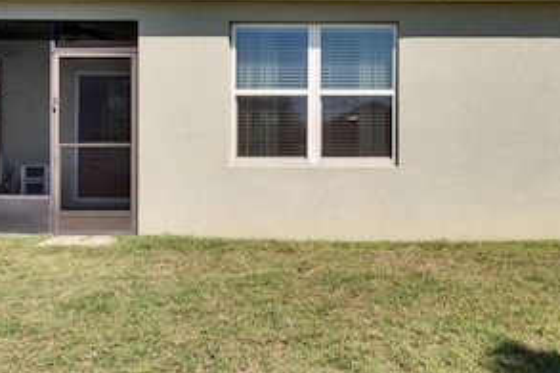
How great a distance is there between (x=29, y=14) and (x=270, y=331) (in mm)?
5764

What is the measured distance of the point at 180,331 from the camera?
4293 mm

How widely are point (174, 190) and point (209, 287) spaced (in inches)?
97.3

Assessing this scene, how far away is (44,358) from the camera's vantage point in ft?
13.2

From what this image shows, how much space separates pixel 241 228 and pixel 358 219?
1484 millimetres

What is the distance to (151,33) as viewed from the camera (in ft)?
24.5

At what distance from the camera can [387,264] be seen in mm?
5828

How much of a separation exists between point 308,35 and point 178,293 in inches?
145

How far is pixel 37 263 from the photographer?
6.45 meters

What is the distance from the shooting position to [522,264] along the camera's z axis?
553cm

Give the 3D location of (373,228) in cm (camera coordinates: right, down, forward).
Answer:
(122, 53, 706)

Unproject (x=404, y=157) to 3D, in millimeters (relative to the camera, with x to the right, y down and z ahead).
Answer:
(1596, -369, 6929)

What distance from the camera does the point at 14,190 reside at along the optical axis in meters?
11.6

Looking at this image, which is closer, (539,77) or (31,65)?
(539,77)

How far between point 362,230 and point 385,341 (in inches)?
129

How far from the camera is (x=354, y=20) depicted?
22.7 ft

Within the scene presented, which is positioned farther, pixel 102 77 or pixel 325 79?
pixel 102 77

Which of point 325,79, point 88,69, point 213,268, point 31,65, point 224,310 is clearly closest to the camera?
point 224,310

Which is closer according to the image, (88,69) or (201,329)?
(201,329)

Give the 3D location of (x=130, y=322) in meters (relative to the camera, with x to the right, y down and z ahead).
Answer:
(-1.06, 1.00, 4.55)

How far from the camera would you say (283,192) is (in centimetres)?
725

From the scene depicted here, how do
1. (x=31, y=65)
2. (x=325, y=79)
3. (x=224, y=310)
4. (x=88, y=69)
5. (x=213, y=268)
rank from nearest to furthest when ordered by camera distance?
(x=224, y=310) → (x=213, y=268) → (x=325, y=79) → (x=88, y=69) → (x=31, y=65)

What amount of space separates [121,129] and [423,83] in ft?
17.9
